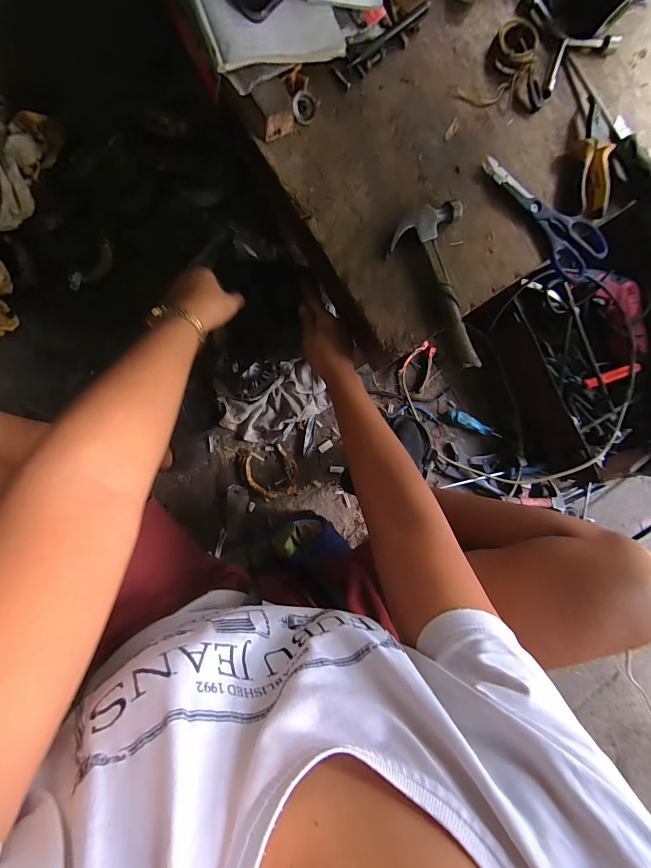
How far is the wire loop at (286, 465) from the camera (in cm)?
74.8
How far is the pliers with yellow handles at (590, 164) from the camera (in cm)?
48.7
